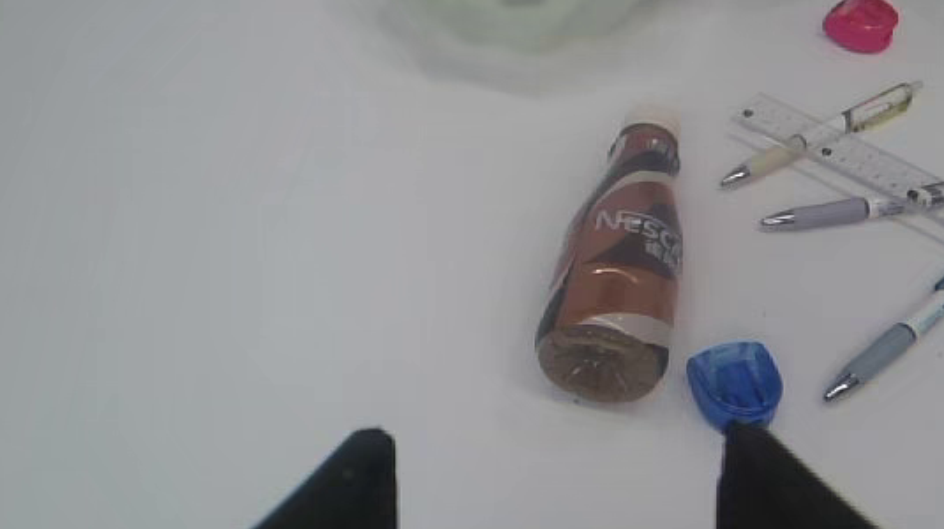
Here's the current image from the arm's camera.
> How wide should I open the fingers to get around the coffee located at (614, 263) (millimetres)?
54
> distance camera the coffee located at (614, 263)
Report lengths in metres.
0.374
